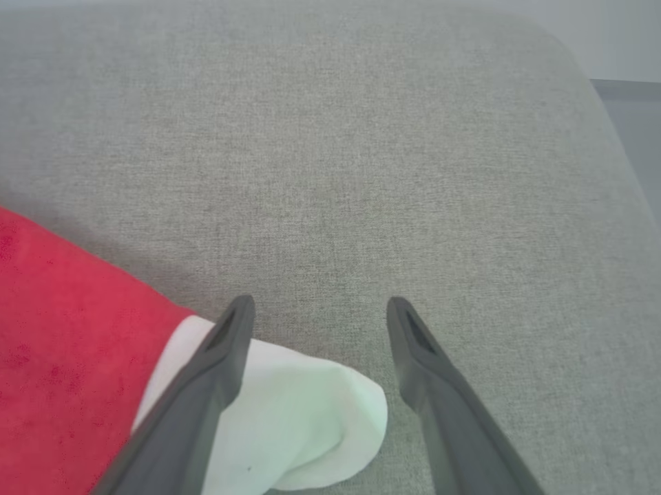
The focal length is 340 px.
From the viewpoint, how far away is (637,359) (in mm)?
179

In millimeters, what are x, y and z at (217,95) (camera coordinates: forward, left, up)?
(209, 71, 95)

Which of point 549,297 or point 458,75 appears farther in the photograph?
point 458,75

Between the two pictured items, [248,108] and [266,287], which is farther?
[248,108]

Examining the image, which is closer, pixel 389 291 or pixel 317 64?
pixel 389 291

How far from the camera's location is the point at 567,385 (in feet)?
0.554

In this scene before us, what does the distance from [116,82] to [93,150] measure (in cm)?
5.5

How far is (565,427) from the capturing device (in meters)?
0.161

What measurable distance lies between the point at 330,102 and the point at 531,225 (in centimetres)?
14.2

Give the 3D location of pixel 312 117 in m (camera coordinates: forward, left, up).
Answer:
(0.211, 0.011, 0.081)

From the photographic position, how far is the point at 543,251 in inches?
7.74

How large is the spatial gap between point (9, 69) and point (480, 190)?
12.17 inches

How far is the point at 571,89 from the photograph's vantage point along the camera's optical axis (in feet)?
0.859

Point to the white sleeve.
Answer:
(302,413)

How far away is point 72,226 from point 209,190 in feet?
0.230

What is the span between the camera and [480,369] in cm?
16.7

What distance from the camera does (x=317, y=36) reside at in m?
0.244

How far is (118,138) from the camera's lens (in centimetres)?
18.8
